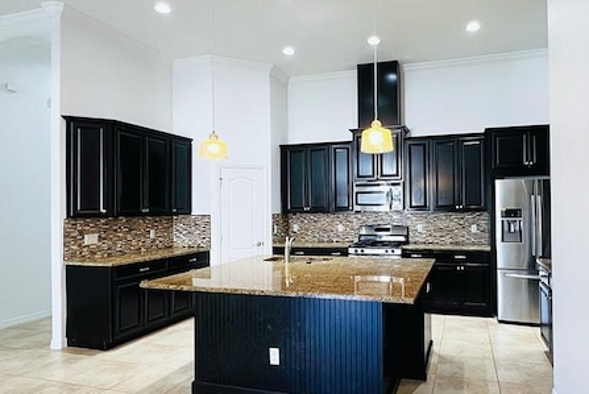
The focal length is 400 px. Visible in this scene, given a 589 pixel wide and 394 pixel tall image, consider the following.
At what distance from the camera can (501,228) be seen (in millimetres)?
4842

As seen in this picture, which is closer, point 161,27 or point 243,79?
point 161,27

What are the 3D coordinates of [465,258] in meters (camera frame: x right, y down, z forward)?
(2.30, 0.83, 5.14)

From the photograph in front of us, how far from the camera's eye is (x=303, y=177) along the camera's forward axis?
21.0 feet

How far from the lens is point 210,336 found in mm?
3187

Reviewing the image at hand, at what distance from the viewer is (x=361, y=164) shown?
6.04 m

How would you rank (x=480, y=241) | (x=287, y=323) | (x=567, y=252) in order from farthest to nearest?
(x=480, y=241) → (x=287, y=323) → (x=567, y=252)

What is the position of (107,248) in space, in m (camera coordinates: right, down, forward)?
(-2.22, 0.62, 5.10)

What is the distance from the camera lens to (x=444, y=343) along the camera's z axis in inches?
163

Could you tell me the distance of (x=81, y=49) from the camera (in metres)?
4.87

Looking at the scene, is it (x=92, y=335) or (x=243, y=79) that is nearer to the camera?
(x=92, y=335)

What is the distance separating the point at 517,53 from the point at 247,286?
5129mm

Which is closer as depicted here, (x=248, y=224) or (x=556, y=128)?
(x=556, y=128)

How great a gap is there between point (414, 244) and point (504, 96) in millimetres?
2508

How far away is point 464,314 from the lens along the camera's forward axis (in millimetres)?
5162

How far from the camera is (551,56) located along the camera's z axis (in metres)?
2.72

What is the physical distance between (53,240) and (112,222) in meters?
0.71

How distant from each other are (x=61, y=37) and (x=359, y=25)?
3283mm

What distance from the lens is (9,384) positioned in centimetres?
366

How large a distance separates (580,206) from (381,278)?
4.39 feet

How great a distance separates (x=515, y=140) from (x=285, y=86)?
3.67 m

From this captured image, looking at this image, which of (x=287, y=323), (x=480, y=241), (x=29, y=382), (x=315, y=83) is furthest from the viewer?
(x=315, y=83)

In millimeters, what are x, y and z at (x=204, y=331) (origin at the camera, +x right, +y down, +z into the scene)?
(-683, 1052, 3212)
